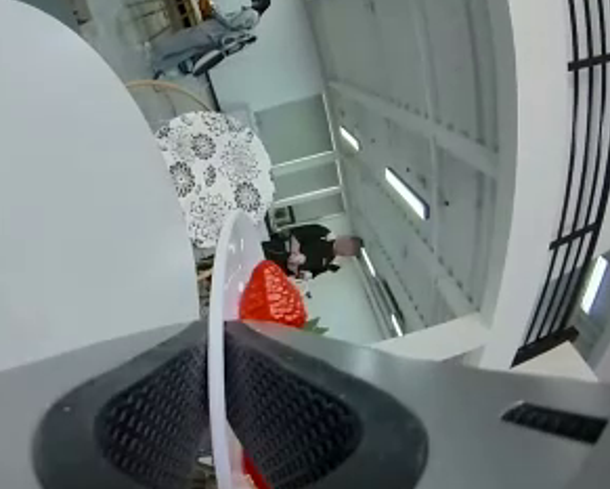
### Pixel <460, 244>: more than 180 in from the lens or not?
no

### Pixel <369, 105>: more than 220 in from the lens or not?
no

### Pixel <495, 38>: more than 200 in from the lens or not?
no

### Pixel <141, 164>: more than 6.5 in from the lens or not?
yes

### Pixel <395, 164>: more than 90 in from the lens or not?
yes

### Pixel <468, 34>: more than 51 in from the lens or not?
yes

